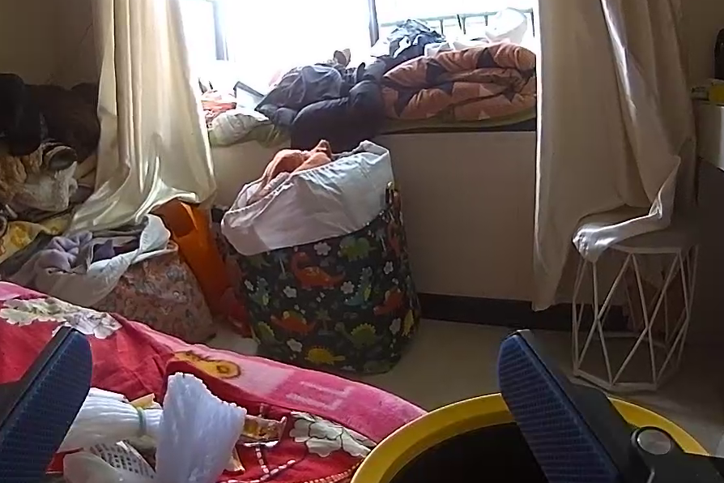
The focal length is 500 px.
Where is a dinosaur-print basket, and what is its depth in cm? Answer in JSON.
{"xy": [338, 304], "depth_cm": 131.3}
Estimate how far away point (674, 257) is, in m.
0.96
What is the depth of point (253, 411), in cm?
42.6
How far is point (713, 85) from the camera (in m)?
0.92
